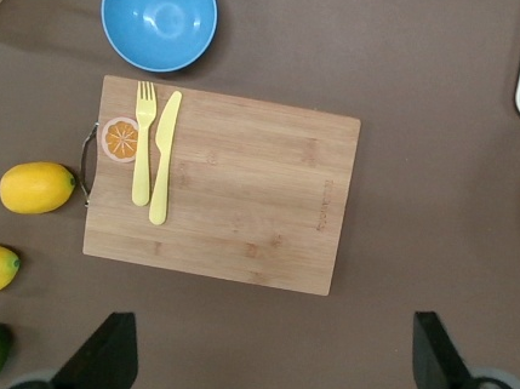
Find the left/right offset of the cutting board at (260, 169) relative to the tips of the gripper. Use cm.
left: 4.9

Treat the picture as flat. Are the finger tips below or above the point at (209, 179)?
below

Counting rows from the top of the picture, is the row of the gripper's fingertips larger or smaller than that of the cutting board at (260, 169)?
larger

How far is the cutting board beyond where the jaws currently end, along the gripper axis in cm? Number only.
44.0

